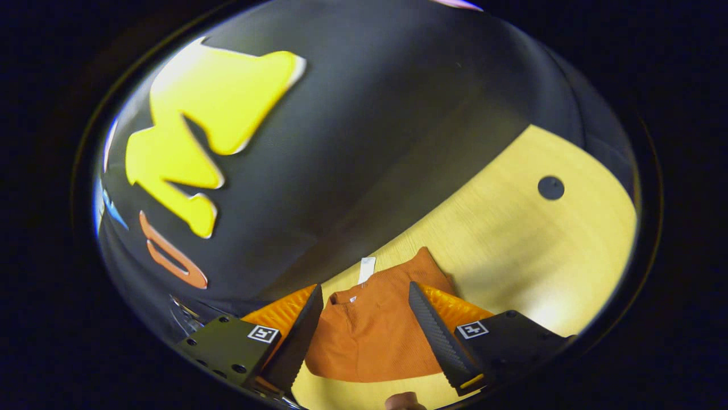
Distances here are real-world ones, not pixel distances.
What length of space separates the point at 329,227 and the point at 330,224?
11 millimetres

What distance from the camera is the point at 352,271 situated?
489 mm

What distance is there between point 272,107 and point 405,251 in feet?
1.322

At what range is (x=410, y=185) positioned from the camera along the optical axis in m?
0.315

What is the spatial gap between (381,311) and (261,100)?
46.3 cm

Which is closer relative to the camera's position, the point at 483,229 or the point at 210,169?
the point at 210,169

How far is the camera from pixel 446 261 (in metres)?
0.322

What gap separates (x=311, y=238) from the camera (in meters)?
0.346

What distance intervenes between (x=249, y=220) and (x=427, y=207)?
14.38 inches

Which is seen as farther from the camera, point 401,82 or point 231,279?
point 231,279

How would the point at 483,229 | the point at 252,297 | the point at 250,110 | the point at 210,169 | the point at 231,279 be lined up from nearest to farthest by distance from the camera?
the point at 250,110 < the point at 210,169 < the point at 483,229 < the point at 231,279 < the point at 252,297

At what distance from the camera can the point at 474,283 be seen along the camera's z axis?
0.842 feet

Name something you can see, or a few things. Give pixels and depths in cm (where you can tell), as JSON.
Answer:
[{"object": "garment", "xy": [375, 336], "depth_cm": 29.9}, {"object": "dark round cap", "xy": [550, 188]}, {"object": "table", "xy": [512, 250], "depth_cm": 23.5}]

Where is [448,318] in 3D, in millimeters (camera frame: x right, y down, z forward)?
(49, 72, 81)

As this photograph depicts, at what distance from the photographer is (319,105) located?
179 mm

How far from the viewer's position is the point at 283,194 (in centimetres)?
25.6

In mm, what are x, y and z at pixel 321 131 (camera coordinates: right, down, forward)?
(-55, -109, 204)

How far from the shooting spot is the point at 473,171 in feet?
1.149
